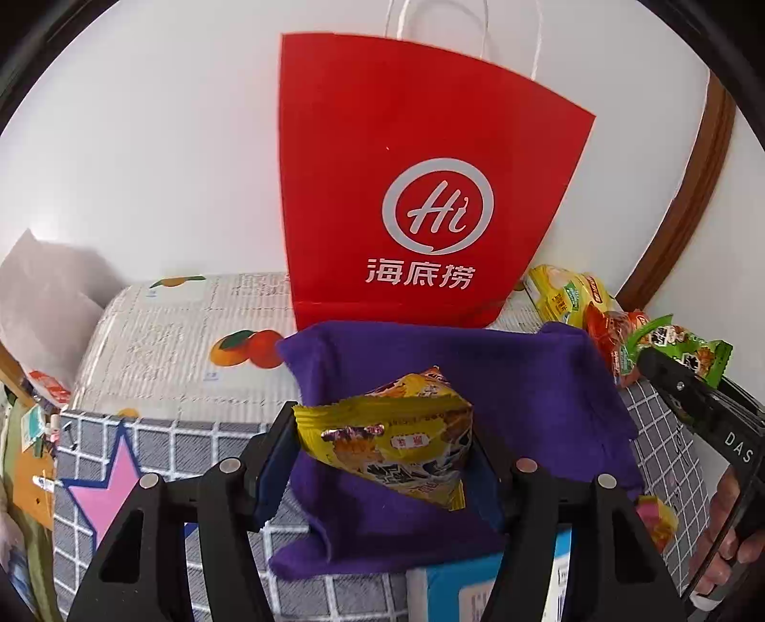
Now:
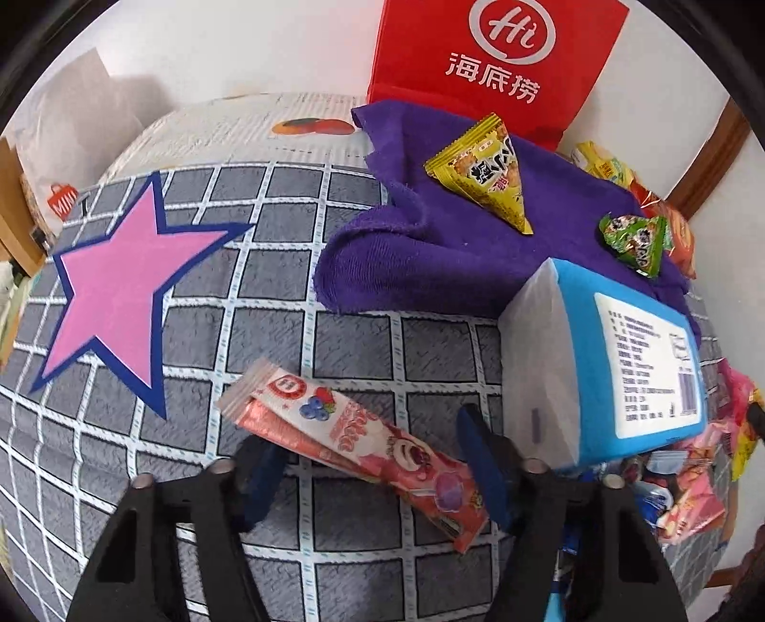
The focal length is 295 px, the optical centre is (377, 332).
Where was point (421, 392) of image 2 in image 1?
[350, 619]
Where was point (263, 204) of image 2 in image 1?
hidden
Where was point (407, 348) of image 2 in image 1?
[338, 597]
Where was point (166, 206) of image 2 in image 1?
[142, 467]
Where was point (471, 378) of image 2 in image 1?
[383, 610]
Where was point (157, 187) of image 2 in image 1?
[128, 442]
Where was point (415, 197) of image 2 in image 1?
[323, 533]
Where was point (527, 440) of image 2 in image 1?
out of view
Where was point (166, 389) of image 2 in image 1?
[196, 615]
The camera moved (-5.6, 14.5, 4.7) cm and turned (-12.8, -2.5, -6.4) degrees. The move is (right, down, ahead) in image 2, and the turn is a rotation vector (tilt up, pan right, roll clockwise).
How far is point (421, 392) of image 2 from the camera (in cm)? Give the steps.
Match in image 1: (350, 619)
Lens distortion: too large to triangulate
Depth ≈ 13.3 cm
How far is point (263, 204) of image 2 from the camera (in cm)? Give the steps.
Match in image 1: hidden, so can't triangulate
Depth ≈ 16.9 cm
